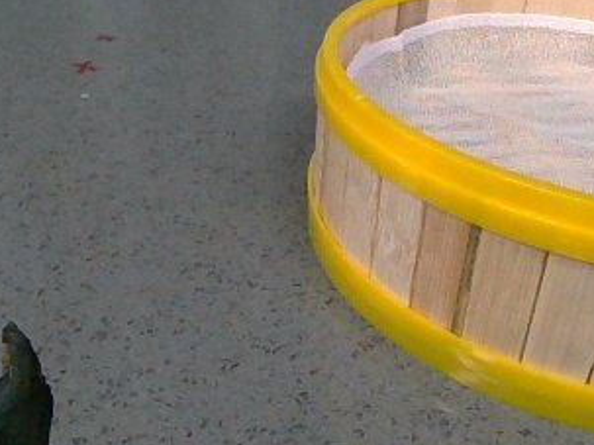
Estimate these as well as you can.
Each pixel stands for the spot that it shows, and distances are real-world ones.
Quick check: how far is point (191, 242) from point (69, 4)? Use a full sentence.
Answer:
The estimated distance from point (69, 4) to point (191, 242) is 30.2 centimetres.
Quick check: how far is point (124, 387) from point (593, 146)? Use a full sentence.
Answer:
The estimated distance from point (593, 146) to point (124, 387) is 19.6 centimetres.
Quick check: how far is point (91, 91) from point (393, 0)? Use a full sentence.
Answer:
The estimated distance from point (393, 0) to point (91, 91) is 16.2 centimetres.
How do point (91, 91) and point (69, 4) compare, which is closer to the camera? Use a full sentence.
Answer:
Between point (91, 91) and point (69, 4), the one more in the foreground is point (91, 91).
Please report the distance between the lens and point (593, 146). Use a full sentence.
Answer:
Point (593, 146) is at a depth of 29.9 centimetres.
